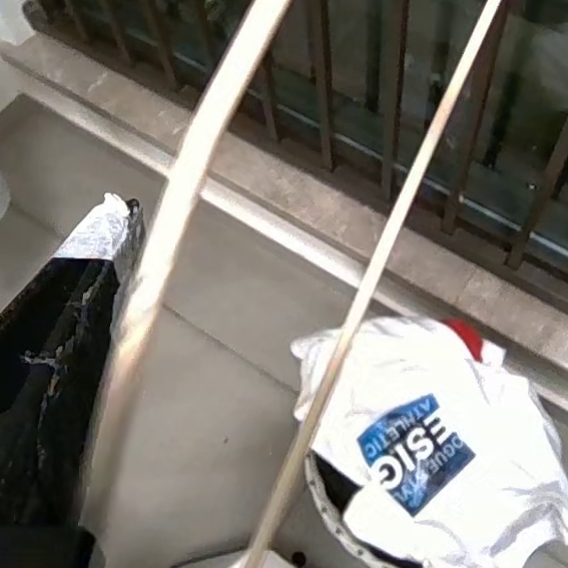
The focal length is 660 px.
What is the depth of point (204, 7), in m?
1.09
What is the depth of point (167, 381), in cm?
141.4
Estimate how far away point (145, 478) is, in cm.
133.0
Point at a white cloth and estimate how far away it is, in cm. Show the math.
Position in the image: (436, 430)
Edge pixels: (401, 556), (500, 369)
Apparent size = √((500 - 401)² + (556 - 369)²) = 212 px
Physical size ≈ 30.6 cm
Distance = focal length × physical size / apparent size = 660 × 30.6 / 212 = 95.3 cm
